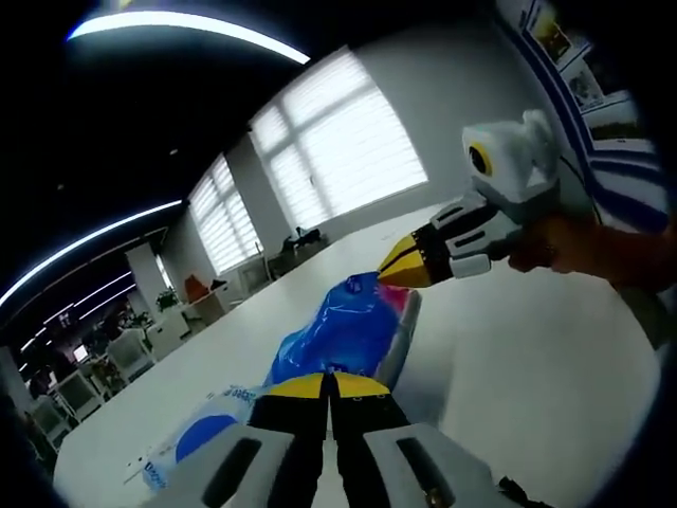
distance camera the surface at x=441, y=112

1519 millimeters.

From this vantage point, how far off is the surface at x=444, y=334?

243 millimeters.

Does the surface at x=204, y=250 or the surface at x=222, y=386 sit farther from the camera?

The surface at x=204, y=250.

